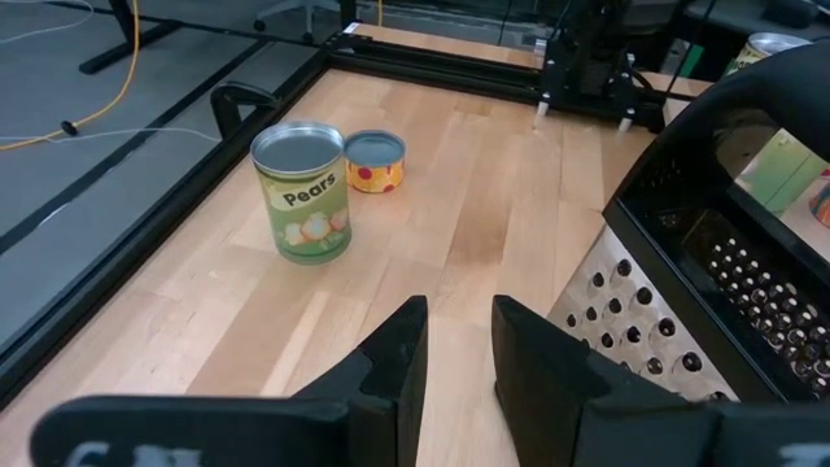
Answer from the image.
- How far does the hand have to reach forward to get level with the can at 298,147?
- Roughly 21.7 centimeters ahead of the tips.
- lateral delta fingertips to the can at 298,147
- My estimate is 10.0 centimeters left.
